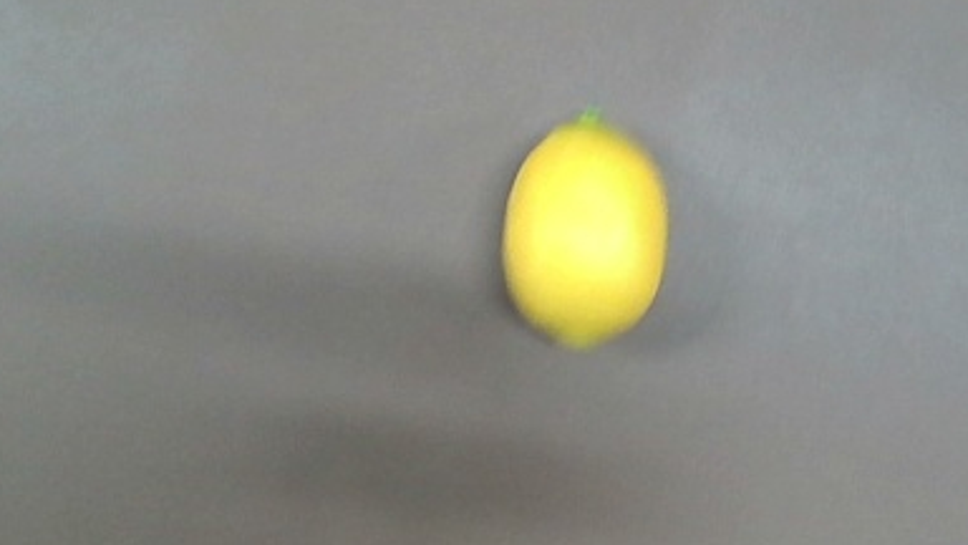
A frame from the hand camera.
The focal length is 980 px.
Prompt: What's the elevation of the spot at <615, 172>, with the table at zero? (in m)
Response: Measured up from the table, the spot at <615, 172> is at 0.046m.

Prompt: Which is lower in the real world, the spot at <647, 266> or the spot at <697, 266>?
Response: The one that's lower is the spot at <697, 266>.

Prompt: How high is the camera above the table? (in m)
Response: The camera is 0.401m above the table.

